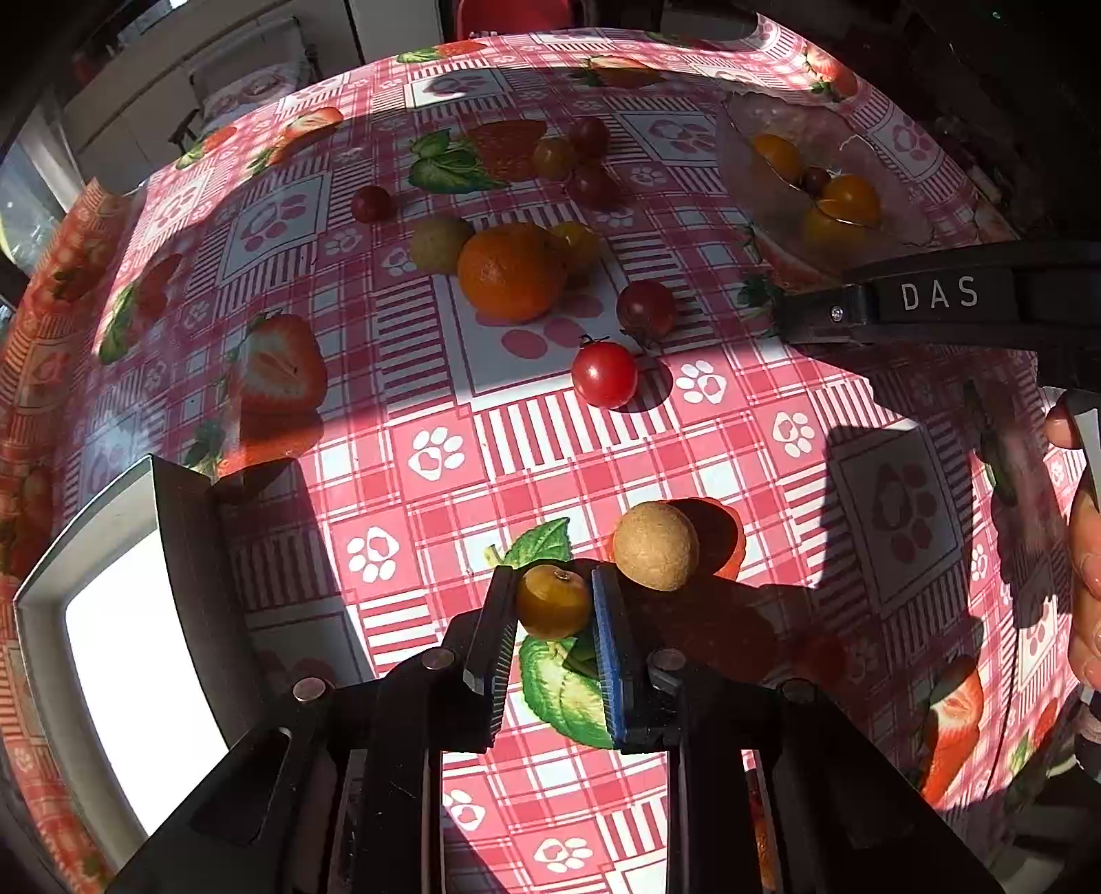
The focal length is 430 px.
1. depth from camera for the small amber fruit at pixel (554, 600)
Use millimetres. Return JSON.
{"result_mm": 108}
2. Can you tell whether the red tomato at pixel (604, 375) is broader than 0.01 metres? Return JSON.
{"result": true}
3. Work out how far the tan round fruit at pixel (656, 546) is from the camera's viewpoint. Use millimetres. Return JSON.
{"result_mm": 115}
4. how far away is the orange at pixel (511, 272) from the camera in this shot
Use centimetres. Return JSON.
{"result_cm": 12.8}
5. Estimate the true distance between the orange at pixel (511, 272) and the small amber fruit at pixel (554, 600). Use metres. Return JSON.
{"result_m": 0.102}
